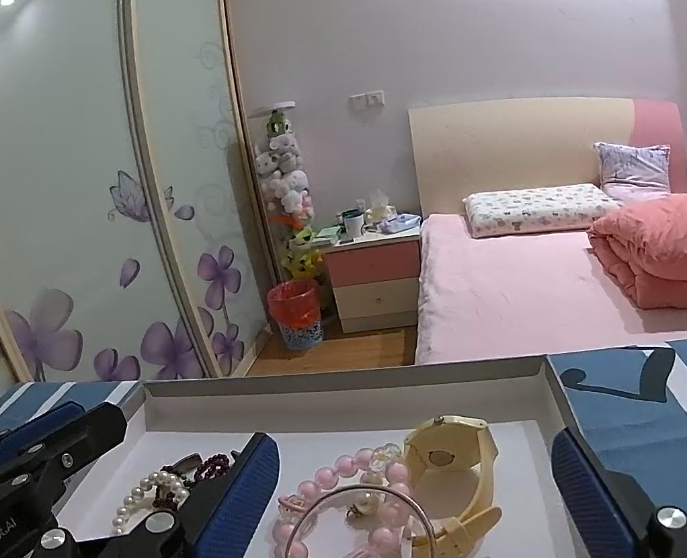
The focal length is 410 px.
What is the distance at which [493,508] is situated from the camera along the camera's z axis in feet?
0.50

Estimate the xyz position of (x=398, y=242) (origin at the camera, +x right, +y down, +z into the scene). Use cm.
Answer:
(24.6, -16.6, 185.6)

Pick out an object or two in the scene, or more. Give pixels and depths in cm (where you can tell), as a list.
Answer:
- pearl strand (145, 494)
- pink bead bracelet (310, 528)
- yellow watch (458, 474): 20.6 cm
- shallow white tray (350, 390): 27.8 cm

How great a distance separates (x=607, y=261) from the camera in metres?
1.14

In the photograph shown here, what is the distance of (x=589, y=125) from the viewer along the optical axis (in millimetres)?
1716

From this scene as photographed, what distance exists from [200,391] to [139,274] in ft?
4.03

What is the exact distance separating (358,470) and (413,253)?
5.522 feet

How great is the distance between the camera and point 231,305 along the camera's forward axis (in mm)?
1916

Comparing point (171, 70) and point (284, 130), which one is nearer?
point (171, 70)

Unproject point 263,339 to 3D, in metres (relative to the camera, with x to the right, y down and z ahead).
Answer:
(-0.427, 0.309, 2.164)

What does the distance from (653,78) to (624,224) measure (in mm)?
1424

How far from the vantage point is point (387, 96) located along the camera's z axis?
198.2cm

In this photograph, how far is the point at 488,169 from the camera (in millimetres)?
1915

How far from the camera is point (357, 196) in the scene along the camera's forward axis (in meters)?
2.19

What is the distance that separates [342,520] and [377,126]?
2070 mm

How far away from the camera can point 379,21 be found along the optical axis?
6.085 feet

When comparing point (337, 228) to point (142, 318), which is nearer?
point (142, 318)

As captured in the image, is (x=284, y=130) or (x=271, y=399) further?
(x=284, y=130)
